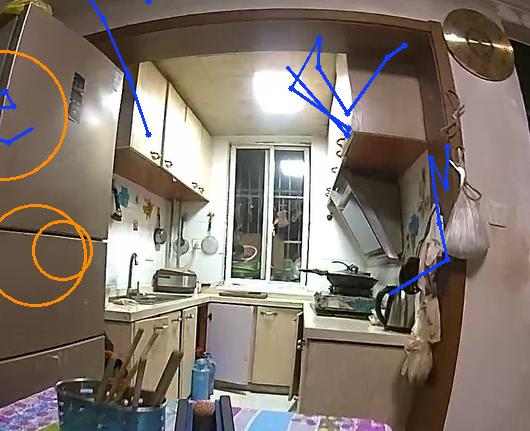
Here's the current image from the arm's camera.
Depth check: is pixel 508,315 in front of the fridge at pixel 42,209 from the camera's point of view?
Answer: no
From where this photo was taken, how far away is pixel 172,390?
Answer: about 2.16 meters
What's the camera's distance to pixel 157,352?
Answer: about 1.91 meters
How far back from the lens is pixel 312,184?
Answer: about 3.70 meters
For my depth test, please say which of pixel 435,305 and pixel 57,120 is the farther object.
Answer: pixel 435,305
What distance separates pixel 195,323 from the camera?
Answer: about 2.71 meters
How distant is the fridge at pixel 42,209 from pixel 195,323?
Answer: about 1.94 meters
